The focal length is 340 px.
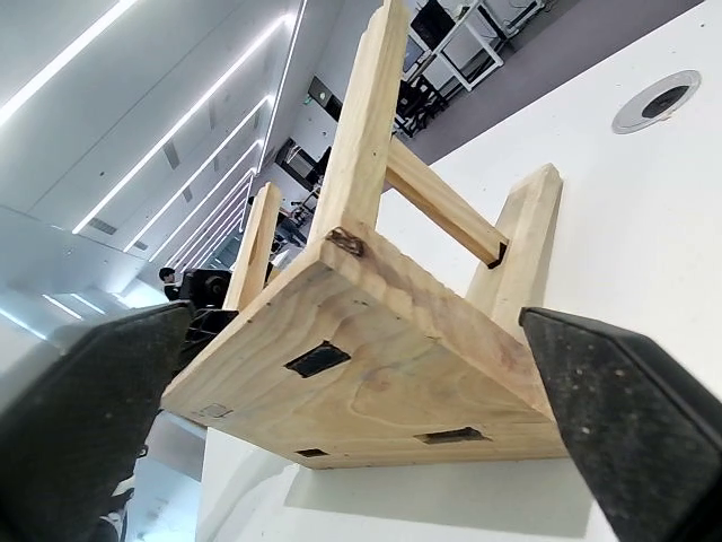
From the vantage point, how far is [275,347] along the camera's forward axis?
5.77 inches

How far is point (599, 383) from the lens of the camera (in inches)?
2.58

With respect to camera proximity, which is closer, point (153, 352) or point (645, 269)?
point (153, 352)

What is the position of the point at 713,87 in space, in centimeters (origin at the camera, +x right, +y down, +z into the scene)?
(23.0, -13.2, 21.5)

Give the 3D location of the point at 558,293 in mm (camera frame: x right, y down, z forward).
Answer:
(121, 1, 208)

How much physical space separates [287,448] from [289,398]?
98mm

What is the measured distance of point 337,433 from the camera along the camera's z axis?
0.207 meters

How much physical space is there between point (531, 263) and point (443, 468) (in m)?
0.139

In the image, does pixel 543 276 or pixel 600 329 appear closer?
pixel 600 329

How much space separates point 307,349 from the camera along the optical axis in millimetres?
143

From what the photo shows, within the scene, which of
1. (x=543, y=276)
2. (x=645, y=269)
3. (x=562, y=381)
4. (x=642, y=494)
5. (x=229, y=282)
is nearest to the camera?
(x=642, y=494)

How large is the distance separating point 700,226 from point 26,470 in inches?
9.84

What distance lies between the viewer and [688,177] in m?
0.188

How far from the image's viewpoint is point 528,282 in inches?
8.54

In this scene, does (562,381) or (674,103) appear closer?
(562,381)

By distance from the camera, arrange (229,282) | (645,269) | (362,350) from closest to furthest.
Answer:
(362,350), (645,269), (229,282)

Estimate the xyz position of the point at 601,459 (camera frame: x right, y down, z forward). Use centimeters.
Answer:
(4.6, 3.2, 6.5)

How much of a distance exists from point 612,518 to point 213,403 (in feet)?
0.665

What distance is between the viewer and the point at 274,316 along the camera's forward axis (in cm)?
12.9

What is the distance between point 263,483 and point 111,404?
0.344 m

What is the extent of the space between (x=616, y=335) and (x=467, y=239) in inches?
7.32

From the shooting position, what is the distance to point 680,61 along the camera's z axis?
258mm

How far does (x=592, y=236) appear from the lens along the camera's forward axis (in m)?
0.217
